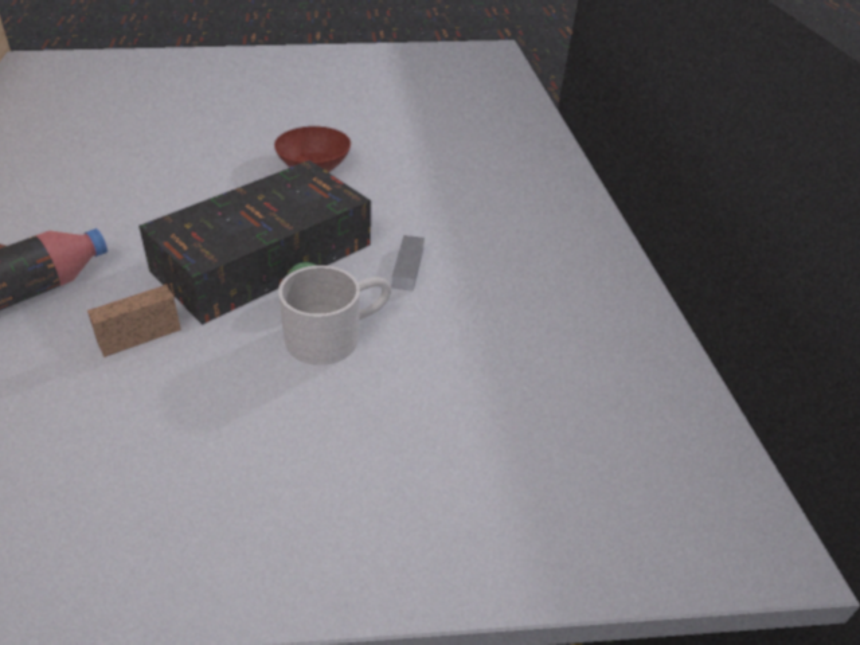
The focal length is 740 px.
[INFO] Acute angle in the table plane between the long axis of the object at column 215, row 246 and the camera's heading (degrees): 44°
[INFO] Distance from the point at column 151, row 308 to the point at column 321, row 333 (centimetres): 17.4 cm
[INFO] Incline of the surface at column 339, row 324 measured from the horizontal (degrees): 89°
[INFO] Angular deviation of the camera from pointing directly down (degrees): 49°
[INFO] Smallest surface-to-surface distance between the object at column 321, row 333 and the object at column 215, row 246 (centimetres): 5.6 cm
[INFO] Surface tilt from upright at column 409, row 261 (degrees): 89°
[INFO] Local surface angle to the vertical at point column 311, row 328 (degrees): 1°
